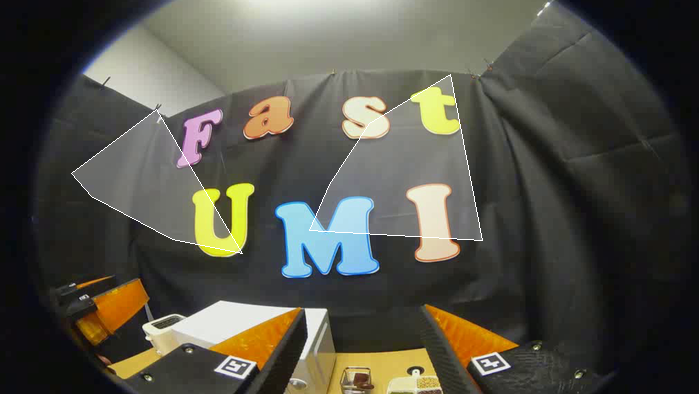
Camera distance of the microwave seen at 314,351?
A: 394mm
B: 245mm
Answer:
A: 394mm
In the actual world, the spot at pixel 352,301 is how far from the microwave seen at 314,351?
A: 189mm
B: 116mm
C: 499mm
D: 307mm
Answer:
D: 307mm
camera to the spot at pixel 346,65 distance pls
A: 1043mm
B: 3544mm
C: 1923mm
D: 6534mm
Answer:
C: 1923mm
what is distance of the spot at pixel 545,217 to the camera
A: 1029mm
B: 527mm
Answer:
B: 527mm
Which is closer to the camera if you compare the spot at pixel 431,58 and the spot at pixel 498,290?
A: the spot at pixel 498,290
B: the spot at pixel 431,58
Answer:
A: the spot at pixel 498,290
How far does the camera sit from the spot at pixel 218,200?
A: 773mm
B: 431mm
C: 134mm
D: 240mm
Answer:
A: 773mm
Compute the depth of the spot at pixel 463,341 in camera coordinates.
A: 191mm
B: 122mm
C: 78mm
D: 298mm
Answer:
C: 78mm
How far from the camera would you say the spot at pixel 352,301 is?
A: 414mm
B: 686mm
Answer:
B: 686mm
